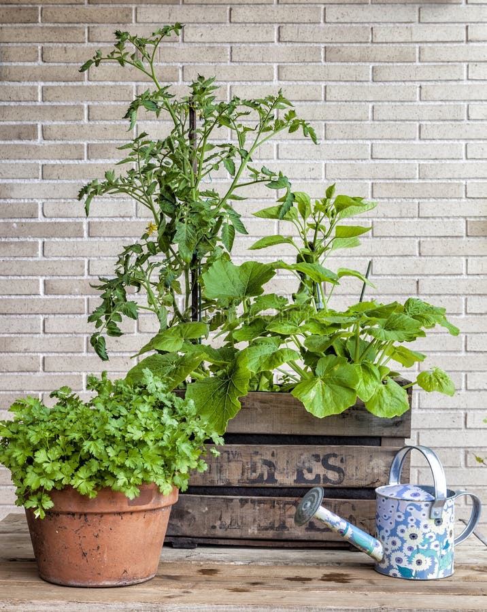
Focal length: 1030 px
Please determine how far apart the wooden crate seen at x=286, y=473 and the terracotta flower pot seen at x=101, y=537 are.
A) 1.3 m B) 0.2 m C) 0.7 m D) 0.4 m
Answer: D
Depth reading at the terracotta flower pot seen at x=101, y=537?
A) 2.7 m B) 5.5 m C) 1.9 m D) 3.8 m
Answer: C
Estimate the distance from the camera to the floral watering can seen at x=403, y=522.
A) 1.9 m B) 0.9 m
Answer: A
How far away does the wooden crate seen at x=286, y=473 sit from the point where this was shot?
A) 0.4 m B) 2.1 m C) 0.7 m D) 1.2 m
Answer: B
